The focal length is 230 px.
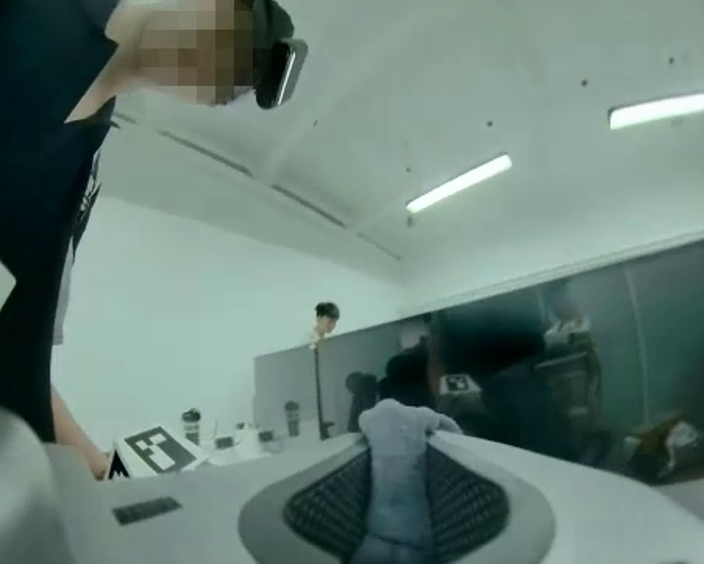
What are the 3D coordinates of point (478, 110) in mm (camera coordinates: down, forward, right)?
(-1862, 2004, 1216)

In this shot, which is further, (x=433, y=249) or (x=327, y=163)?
(x=433, y=249)

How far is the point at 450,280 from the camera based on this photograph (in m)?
3.664

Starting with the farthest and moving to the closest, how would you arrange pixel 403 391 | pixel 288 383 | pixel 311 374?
pixel 288 383 > pixel 311 374 > pixel 403 391

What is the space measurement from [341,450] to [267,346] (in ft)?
8.482

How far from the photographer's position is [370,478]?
7.5 cm

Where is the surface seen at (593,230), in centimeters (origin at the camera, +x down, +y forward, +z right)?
(-79.4, 203.6, 298.8)

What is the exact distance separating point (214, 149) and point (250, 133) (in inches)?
21.82

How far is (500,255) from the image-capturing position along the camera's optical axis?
119.36 inches

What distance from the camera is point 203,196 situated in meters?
2.512

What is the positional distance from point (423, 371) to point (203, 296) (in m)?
2.478

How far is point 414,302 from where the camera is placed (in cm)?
420.1

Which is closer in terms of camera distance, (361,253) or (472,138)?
(472,138)

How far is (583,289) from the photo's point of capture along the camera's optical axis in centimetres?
14.7

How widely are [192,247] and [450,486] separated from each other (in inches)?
110.71

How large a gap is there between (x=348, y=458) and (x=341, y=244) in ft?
11.994

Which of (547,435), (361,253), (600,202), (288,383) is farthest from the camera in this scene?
(361,253)

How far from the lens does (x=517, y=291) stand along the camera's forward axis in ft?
0.643

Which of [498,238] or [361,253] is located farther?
[361,253]

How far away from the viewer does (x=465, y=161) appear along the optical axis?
2.638 m

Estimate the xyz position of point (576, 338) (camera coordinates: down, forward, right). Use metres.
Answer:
(0.043, 0.143, 0.193)

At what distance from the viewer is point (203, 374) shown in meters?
1.947

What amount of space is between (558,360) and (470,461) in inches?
6.95
